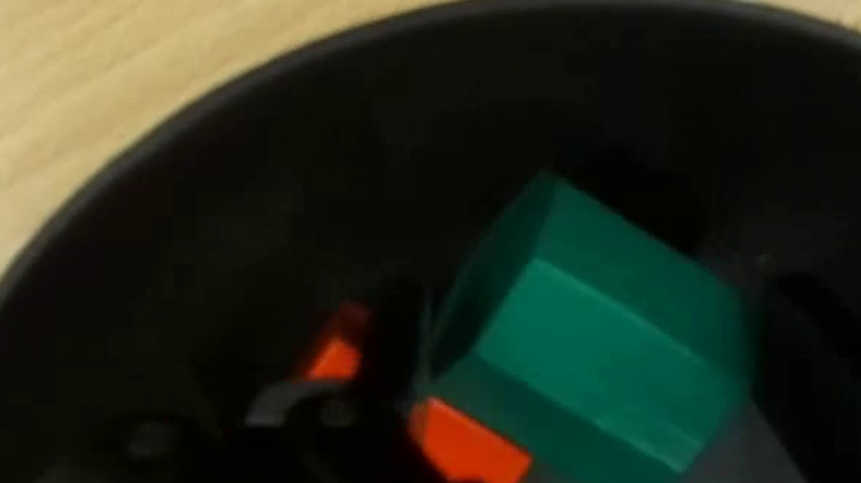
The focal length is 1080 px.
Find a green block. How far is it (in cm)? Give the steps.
Pixel: (593, 333)
Edges: (529, 453), (662, 245)
Apparent span = √((662 - 529)² + (453 - 245)²) = 247 px
Real span ≈ 3.7 cm
Depth = focal length × real span / apparent span = 1080 × 3.7 / 247 = 16.2 cm
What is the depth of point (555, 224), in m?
0.155
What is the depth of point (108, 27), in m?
0.179
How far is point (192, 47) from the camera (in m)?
0.180
